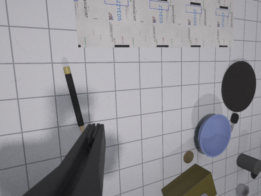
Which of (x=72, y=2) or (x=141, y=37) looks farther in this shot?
(x=141, y=37)

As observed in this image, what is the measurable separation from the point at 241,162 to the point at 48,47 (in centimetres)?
42.7

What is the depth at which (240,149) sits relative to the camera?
0.404 meters

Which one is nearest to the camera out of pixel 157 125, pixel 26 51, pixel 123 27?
pixel 26 51

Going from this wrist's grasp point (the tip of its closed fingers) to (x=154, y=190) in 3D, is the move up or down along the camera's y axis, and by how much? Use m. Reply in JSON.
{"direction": "down", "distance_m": 0.134}

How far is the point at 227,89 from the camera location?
0.359m

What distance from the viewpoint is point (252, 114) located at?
0.409m

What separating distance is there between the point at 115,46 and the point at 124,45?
0.014m

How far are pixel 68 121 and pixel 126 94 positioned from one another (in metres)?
0.089

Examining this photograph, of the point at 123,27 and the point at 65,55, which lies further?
the point at 123,27

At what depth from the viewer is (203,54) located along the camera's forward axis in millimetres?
327

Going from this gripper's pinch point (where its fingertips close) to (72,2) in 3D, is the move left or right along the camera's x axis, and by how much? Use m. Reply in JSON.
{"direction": "left", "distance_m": 0.049}

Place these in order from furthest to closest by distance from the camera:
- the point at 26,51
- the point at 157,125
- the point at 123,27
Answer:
the point at 157,125, the point at 123,27, the point at 26,51

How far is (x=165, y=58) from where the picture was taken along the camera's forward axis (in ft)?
0.961

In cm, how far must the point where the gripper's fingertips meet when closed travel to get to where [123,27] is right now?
18.0

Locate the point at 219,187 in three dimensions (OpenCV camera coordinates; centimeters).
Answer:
(18.7, 18.8, 38.6)

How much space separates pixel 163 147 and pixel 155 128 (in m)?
0.039

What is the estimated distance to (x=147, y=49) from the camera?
27.7cm

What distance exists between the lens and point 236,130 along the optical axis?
39.1 centimetres

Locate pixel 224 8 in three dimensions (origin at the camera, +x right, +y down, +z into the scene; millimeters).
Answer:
(172, -165, 336)

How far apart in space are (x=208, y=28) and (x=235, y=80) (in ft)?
0.398

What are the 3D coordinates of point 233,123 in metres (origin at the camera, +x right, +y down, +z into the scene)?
(0.213, 0.053, 0.380)

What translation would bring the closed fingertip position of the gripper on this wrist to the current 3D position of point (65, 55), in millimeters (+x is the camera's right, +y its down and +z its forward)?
(-58, -77, 103)

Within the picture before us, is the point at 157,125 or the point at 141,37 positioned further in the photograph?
the point at 157,125

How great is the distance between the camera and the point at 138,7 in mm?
263

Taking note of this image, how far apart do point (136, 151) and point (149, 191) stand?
0.257 ft

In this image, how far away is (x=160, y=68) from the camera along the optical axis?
0.953ft
